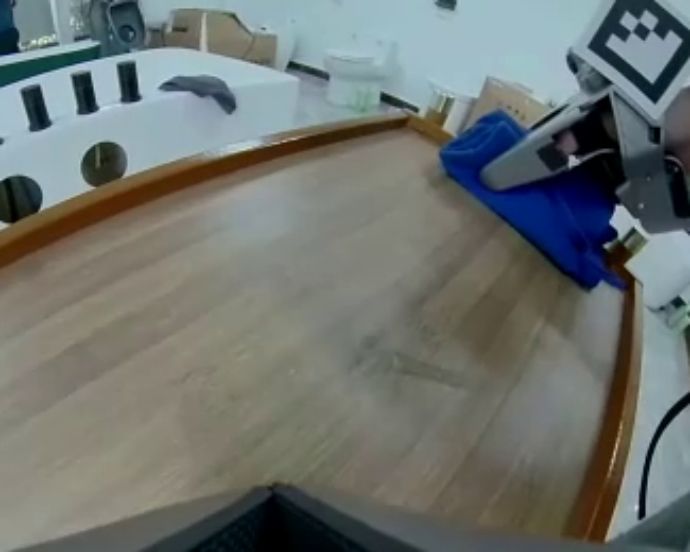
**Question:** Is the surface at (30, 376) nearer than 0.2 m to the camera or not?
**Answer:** Yes.

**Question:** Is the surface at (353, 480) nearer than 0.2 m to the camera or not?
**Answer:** Yes.

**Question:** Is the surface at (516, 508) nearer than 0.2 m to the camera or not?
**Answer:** Yes.

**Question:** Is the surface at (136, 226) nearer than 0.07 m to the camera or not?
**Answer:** No.

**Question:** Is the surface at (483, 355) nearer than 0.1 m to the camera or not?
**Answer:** No.

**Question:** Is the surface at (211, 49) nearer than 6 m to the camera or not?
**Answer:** Yes.

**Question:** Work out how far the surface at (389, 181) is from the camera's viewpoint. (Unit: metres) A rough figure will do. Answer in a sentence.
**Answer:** The camera sees the surface at (389, 181) at a depth of 0.26 m.

